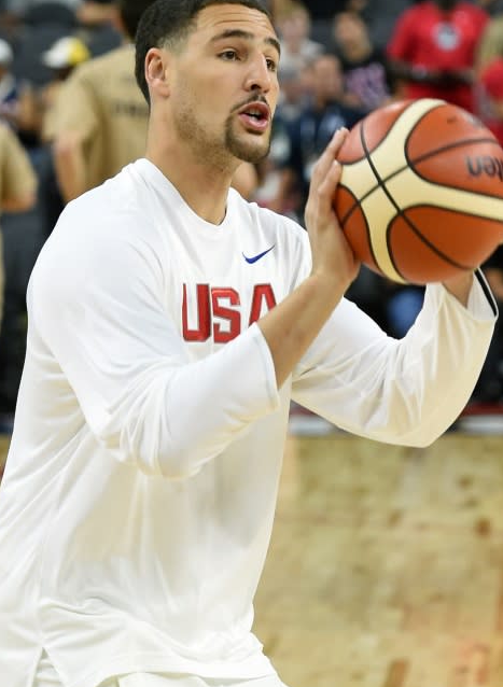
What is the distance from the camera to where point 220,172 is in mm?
2860

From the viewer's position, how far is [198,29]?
9.20 ft

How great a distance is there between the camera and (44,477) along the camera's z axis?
2.78 metres

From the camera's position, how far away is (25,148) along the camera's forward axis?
12.4 metres

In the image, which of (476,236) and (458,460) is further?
(458,460)

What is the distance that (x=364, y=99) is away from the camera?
11.9 metres

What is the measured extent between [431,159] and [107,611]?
0.96 meters

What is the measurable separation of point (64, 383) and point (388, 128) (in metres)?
0.72

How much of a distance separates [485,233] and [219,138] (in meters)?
0.54

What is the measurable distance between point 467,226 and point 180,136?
2.10ft

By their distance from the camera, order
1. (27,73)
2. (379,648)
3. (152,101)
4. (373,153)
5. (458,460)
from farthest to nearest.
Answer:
(27,73), (458,460), (379,648), (152,101), (373,153)

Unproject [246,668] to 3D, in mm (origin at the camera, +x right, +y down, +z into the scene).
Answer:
(-10, 590, 2859)

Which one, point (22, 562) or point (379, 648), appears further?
point (379, 648)

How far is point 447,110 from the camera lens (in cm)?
251

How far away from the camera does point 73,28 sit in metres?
14.1

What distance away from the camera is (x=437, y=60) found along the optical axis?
1199cm

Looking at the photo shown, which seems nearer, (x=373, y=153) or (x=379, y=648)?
(x=373, y=153)

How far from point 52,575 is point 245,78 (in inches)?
36.6

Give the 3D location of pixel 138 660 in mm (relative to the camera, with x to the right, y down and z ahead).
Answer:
(-195, 546, 2706)

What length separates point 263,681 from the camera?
2.89 m

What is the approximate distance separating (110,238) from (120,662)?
0.73 meters

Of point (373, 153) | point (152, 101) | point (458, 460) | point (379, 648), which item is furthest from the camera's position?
point (458, 460)

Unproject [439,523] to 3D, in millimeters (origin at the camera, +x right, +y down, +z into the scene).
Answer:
(879, 841, 7334)
